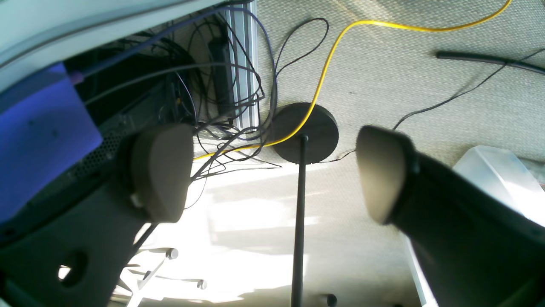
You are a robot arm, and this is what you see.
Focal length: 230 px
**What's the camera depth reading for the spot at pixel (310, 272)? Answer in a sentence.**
In this image, the depth of the spot at pixel (310, 272) is roughly 139.5 cm.

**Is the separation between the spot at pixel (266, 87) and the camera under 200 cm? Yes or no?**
Yes.

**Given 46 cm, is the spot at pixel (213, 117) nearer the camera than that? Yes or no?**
No.

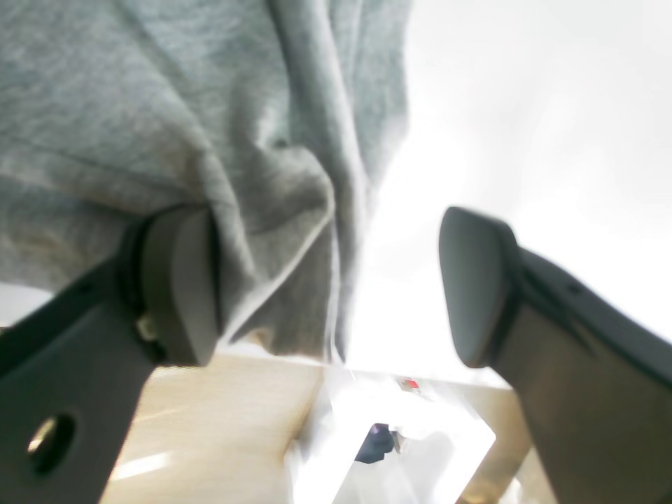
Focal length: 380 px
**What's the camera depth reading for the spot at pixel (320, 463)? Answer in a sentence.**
In this image, the depth of the spot at pixel (320, 463) is roughly 105.4 cm.

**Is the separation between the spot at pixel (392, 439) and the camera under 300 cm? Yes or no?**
Yes.

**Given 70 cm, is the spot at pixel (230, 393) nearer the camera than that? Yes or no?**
No.

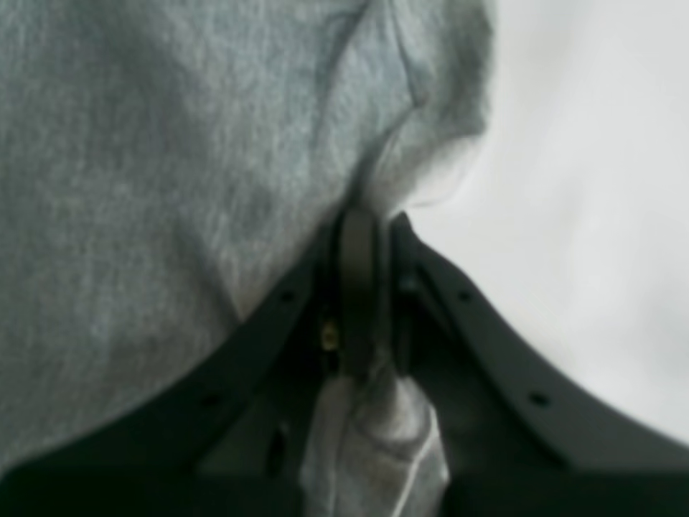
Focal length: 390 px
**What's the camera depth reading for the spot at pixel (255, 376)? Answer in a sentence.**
In this image, the depth of the spot at pixel (255, 376) is roughly 6.5 cm.

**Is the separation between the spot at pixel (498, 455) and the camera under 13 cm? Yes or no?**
Yes.

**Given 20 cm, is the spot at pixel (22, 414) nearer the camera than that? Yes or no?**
Yes.

